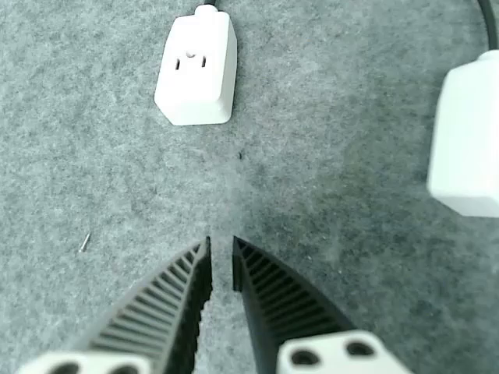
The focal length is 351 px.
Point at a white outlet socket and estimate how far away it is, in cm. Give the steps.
Location: (197, 70)
Opposite edges: (161, 61), (236, 69)
Size in the image = sqrt((236 - 161)^2 + (69 - 61)^2) = 75 px
Physical size ≈ 3.3 cm
Depth = focal length * physical size / size in the image = 351 * 3.3 / 75 = 15.4 cm
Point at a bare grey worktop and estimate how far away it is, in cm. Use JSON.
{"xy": [94, 172], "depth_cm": 17.6}
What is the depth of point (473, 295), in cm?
12.6
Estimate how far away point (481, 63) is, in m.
0.119
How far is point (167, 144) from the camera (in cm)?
16.9
